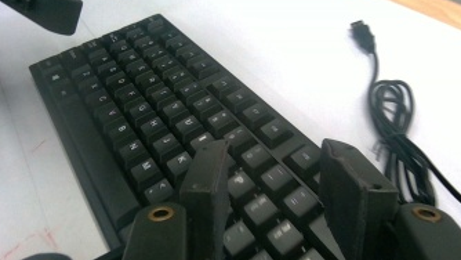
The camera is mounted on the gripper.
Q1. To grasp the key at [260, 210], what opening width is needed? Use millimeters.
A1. 14 mm

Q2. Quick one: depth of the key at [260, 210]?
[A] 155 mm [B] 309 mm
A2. [A] 155 mm

